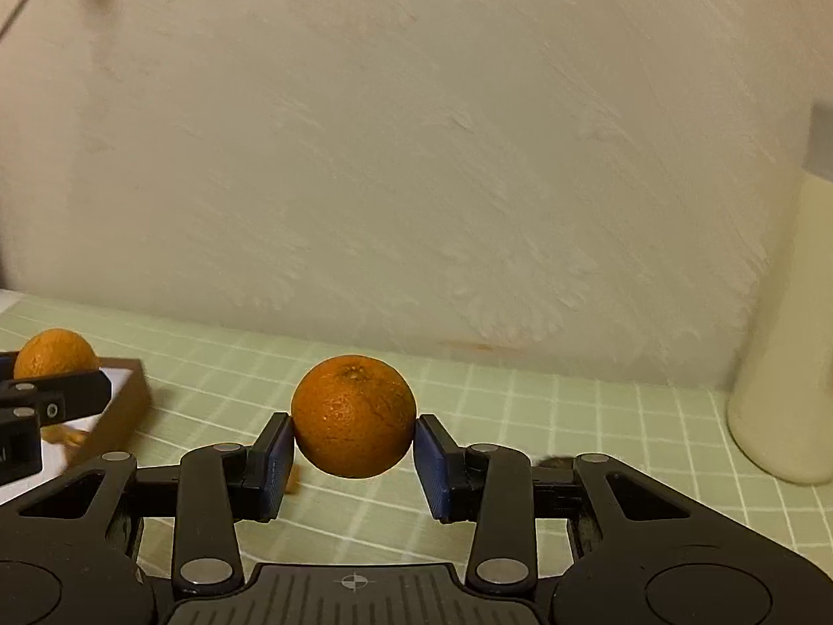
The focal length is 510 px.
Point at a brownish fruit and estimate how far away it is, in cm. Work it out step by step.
Pixel: (353, 405)
Edges: (291, 416), (414, 416)
Apparent size = 414 - 291 = 123 px
Physical size ~ 3.4 cm
Depth = focal length * physical size / apparent size = 510 * 3.4 / 123 = 14.1 cm
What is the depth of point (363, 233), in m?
0.465
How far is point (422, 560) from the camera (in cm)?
26.9
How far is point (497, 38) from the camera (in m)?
0.349
